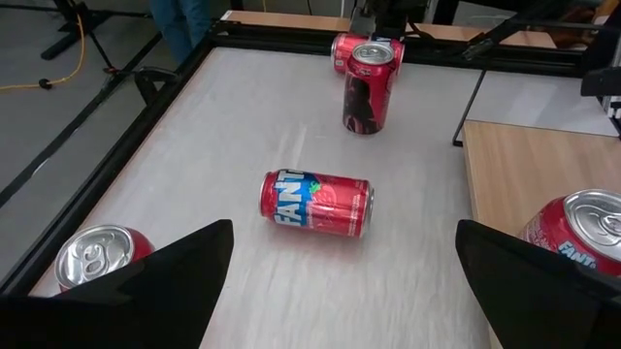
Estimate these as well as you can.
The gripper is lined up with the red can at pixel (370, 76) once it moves 61 mm right and 41 mm up.
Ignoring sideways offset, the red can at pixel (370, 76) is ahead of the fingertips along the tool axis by 321 mm.
